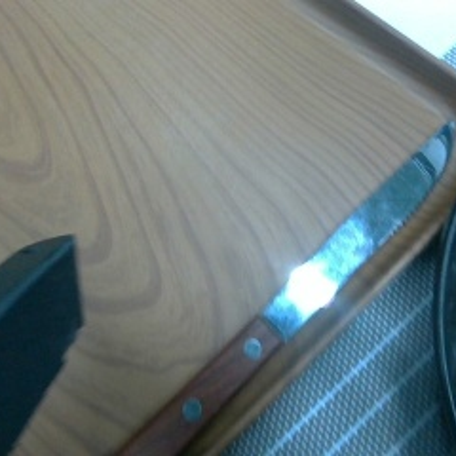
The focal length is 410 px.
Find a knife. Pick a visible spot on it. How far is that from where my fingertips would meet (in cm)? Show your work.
Where the fingertips would meet: at (260, 251), depth: about 11.2 cm
Knife: at (318, 278), depth: about 14.8 cm
Forward = object depth - fingertip depth = 14.8 - 11.2 = 3.6 cm
Right of the fingertips: about 2.4 cm
Down from the fingertips: about 1.2 cm
Total distance = sqrt(forward^2 + right^2 + down^2) = sqrt(3.6^2 + 2.4^2 + 1.2^2) = 4.5 cm
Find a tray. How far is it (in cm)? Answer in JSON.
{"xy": [181, 128], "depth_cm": 17.3}
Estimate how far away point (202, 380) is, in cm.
13.6
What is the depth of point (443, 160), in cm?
15.7
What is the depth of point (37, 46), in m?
0.193
